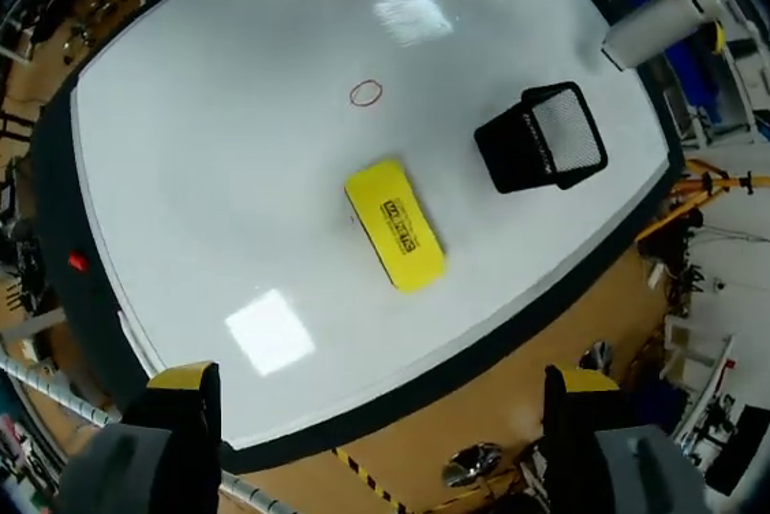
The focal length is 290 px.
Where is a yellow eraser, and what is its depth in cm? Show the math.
Location: (380, 193)
Endpoints: (368, 169), (426, 285)
Span in pixels = √((426 − 368)² + (285 − 169)²) = 130 px
True span ≈ 11.0 cm
Depth = focal length × true span / span in pixels = 290 × 11.0 / 130 = 24.5 cm
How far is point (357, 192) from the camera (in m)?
0.234
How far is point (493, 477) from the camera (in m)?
1.256
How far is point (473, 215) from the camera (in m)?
0.274
